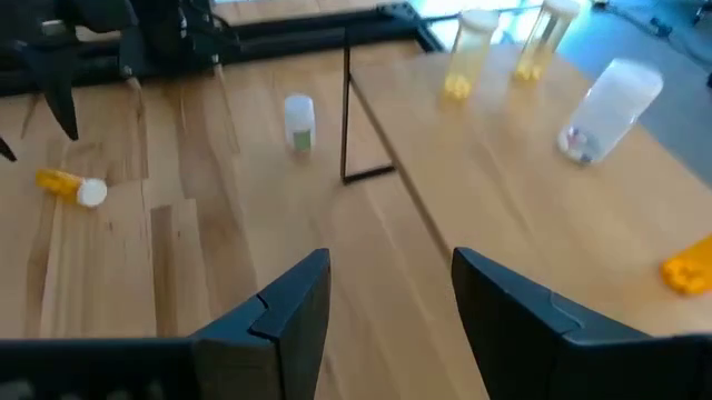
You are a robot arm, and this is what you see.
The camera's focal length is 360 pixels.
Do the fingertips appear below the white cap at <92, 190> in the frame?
Yes
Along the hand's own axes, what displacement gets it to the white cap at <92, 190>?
Left: 28.2 cm, down: 6.1 cm, forward: 24.1 cm
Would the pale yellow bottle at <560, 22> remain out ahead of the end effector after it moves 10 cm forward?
Yes
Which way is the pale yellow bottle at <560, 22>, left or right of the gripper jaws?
Right
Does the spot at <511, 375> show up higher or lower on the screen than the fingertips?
Lower
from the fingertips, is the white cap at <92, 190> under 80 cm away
Yes
